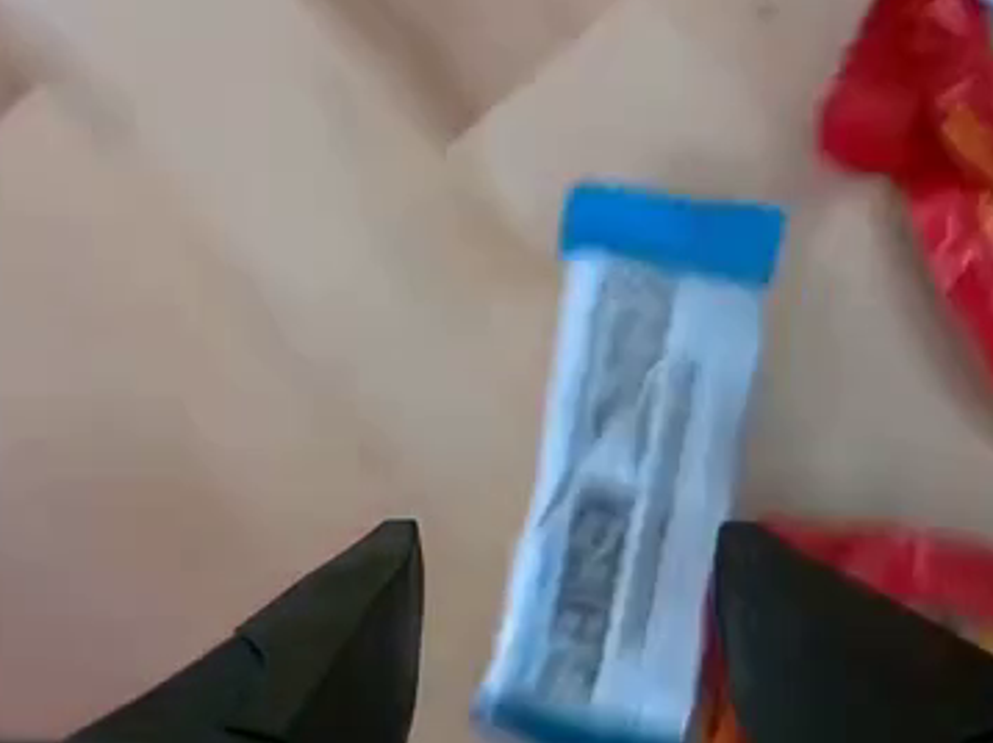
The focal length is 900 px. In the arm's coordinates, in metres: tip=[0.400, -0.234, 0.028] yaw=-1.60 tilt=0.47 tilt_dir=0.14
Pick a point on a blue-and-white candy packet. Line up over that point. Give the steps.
Blue-and-white candy packet: pixel (631, 500)
Going straight down, the gripper lands at: (579, 558)
Gap right in the picture: about 0.008 m
Gap up in the picture: about 0.009 m
Picture right, in the arm's axes = (cos(yaw), sin(yaw)) = (cos(-1.60), sin(-1.60)) = (-0.029, -1.000)
Picture up, in the arm's axes = (-sin(yaw), cos(yaw)) = (1.000, -0.029)
Move = gap right * picture right + gap up * picture up = 0.008 * (-0.029, -1.000) + 0.009 * (1.000, -0.029) = (0.009, -0.008) m
Target = tip + move = (0.400, -0.234) + (0.009, -0.008) = (0.409, -0.242) m
Distance to move = sqrt(0.009^2 + (-0.008)^2) = 0.012 m
Lined up before the move (within 0.02 m)? 0.012 < 0.02, so yes
